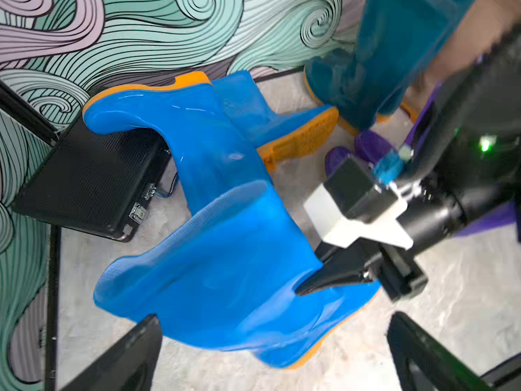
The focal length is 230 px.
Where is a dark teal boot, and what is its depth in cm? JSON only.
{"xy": [416, 7], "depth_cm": 34.3}
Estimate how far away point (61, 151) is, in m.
0.457
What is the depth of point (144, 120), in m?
0.425
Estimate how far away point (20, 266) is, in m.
0.401
